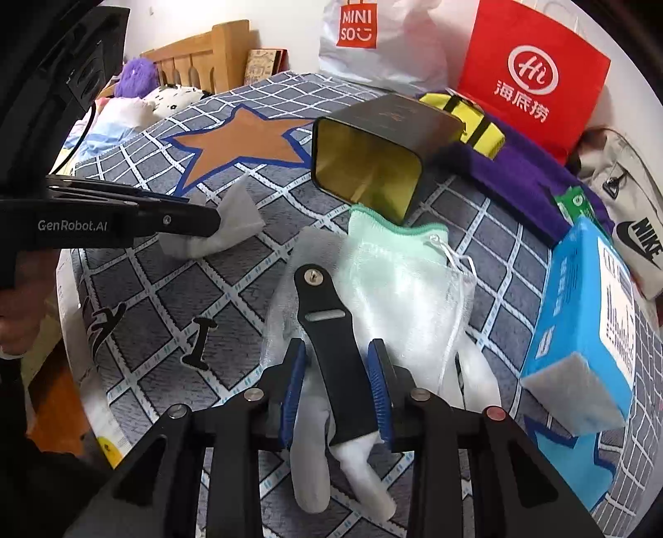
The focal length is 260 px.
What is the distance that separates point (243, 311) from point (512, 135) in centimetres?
43.7

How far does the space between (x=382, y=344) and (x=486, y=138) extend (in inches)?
9.84

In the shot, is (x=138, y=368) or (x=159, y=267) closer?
(x=138, y=368)

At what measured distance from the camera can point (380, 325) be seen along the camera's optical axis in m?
0.116

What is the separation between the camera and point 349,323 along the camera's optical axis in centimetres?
12.2

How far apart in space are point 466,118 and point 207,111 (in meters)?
0.326

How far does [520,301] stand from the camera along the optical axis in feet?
0.501

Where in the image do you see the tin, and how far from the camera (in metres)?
(373, 166), 0.146 metres

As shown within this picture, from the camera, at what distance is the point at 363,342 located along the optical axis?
4.54 inches

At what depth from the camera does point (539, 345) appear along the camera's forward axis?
0.121 metres

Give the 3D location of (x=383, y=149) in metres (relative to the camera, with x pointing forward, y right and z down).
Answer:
(0.134, 0.027, -0.077)

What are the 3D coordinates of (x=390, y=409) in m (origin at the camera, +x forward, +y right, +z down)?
(0.072, 0.017, 0.040)

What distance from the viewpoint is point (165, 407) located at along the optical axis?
96 mm

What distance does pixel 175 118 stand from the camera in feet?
0.790

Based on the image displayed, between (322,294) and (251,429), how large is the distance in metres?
0.080

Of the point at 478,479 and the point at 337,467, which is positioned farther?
the point at 337,467

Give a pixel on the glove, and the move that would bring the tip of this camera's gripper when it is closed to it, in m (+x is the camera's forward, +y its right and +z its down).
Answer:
(398, 282), offset (-0.004, 0.030, -0.036)

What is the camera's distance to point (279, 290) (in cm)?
13.7

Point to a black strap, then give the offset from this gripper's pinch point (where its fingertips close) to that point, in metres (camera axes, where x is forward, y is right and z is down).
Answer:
(332, 352), offset (-0.016, -0.003, -0.004)

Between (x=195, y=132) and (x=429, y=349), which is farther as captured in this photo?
(x=195, y=132)
